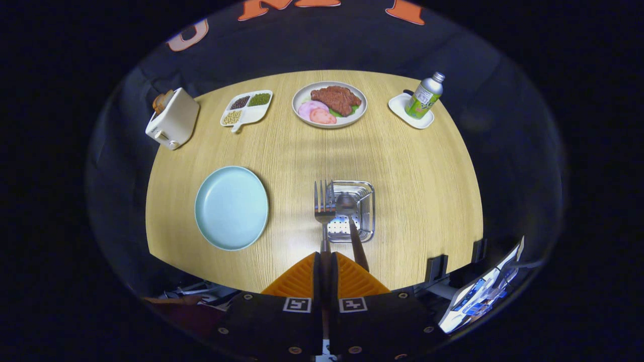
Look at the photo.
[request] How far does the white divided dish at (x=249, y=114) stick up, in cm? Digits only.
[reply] 2.3
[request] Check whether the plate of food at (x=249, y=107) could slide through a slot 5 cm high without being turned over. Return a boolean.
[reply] True
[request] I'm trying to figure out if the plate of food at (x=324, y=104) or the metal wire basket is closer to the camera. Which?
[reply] metal wire basket
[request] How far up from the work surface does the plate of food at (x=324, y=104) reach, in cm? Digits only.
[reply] 3.8
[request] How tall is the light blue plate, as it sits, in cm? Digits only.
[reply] 1.9
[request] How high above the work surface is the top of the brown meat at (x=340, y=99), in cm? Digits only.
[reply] 3.8
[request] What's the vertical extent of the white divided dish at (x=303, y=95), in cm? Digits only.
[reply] 2.8
